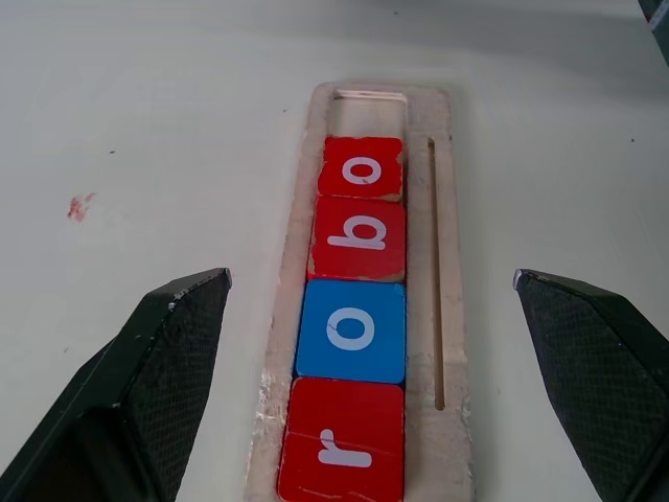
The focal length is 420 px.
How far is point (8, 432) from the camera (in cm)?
11.6
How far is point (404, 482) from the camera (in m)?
0.103
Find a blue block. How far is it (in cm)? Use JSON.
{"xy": [353, 321], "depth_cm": 12.1}
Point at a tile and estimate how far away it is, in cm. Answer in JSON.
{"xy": [342, 454], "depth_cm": 10.3}
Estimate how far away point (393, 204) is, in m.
0.141
